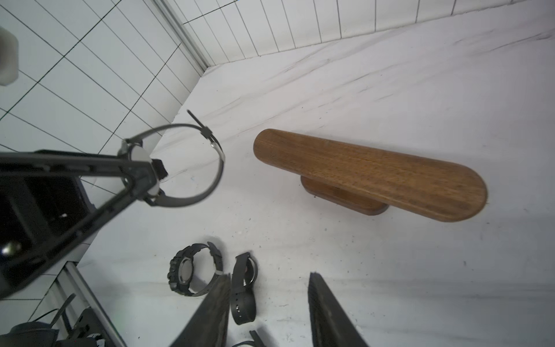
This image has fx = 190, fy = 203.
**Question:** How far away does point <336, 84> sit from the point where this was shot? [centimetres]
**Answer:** 40.0

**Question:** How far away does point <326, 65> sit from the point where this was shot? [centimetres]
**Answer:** 44.1

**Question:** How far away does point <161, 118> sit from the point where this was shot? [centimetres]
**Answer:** 65.6

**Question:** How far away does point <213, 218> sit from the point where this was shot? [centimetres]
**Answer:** 38.2

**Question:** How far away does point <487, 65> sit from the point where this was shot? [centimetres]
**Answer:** 28.6

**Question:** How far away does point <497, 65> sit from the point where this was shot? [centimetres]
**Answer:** 28.0

